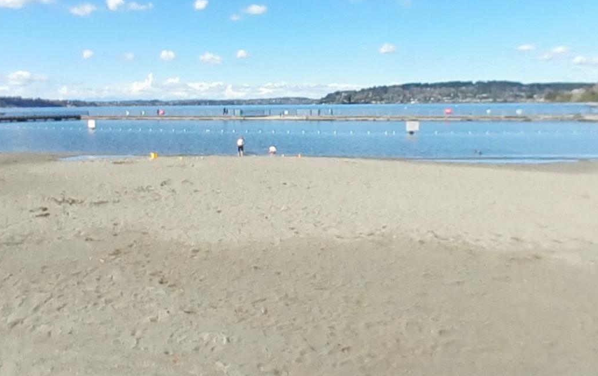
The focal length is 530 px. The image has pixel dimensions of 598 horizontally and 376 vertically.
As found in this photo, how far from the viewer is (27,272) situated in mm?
7181

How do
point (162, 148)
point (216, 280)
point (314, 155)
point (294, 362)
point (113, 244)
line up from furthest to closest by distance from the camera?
1. point (162, 148)
2. point (314, 155)
3. point (113, 244)
4. point (216, 280)
5. point (294, 362)

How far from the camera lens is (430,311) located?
5514mm

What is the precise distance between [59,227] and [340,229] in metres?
5.20

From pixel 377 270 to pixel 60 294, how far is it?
389 cm

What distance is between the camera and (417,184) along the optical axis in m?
15.5

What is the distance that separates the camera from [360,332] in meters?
5.01

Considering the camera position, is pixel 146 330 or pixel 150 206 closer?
pixel 146 330

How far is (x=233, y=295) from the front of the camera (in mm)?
6179

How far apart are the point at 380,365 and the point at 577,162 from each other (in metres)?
25.0

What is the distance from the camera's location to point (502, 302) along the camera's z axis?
569cm

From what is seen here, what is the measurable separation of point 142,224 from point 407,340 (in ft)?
22.4

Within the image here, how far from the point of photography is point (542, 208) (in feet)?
37.2

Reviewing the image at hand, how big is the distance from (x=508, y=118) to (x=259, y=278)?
7591cm

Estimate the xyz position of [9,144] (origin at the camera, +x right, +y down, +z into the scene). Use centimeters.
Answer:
(-2427, -363, 4636)

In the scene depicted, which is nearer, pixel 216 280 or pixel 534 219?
pixel 216 280

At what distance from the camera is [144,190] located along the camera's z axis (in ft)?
49.7

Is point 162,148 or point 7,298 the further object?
point 162,148

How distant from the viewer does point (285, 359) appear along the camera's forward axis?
14.7 ft

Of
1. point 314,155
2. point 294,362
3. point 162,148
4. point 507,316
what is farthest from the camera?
point 162,148

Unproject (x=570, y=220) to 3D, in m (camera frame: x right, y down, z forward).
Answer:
(5.33, 0.64, 9.99)

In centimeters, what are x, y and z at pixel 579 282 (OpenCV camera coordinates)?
(350, 117, 634)

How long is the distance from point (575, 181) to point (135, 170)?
15499 mm
